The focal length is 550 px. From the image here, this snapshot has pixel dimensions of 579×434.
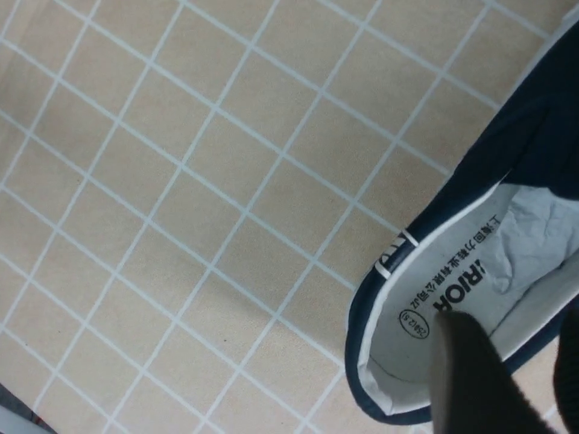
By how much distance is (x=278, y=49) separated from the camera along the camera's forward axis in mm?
296

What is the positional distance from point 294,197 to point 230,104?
0.063 metres

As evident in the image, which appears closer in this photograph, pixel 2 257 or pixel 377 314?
pixel 377 314

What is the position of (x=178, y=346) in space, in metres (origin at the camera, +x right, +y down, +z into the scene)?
(-0.066, 0.078, 0.325)

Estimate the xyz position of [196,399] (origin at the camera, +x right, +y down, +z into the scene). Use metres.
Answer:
(-0.055, 0.109, 0.325)

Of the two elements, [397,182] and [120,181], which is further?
[120,181]

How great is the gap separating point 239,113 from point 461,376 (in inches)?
9.36

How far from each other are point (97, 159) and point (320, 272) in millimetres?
151

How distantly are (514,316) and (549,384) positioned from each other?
6.2 cm

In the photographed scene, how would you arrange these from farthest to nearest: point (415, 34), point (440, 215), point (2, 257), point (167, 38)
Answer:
point (2, 257) > point (167, 38) > point (415, 34) > point (440, 215)

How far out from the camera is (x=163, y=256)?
1.059 feet

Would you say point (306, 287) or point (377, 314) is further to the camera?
point (306, 287)

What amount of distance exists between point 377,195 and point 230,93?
0.100 metres

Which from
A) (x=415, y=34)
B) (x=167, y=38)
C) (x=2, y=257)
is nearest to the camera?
(x=415, y=34)

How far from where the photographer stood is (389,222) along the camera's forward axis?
28.8 cm

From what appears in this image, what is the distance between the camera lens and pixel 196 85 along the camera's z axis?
12.21 inches

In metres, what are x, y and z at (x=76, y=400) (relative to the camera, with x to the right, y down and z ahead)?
(-0.135, 0.116, 0.346)

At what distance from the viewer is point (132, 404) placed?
336 millimetres

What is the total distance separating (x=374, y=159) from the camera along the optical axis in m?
0.288

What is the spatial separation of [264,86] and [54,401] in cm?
23.9

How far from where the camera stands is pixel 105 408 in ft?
1.119

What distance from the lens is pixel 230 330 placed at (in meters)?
0.316

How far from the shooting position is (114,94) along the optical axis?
0.325 meters
